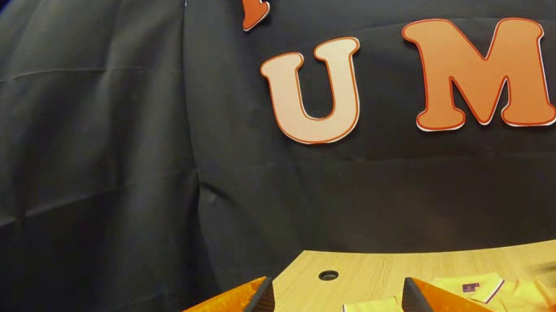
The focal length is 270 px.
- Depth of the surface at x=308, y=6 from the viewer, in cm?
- Roughly 66.8 cm from the viewpoint.
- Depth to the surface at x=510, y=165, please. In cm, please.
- Looks like 45.2 cm.
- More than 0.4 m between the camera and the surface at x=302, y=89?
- Yes
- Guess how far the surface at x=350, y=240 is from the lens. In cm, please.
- The depth is 72.5 cm.
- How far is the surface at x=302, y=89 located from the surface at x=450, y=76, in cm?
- About 40.2 cm.
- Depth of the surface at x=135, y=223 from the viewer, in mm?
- Close to 642 mm.
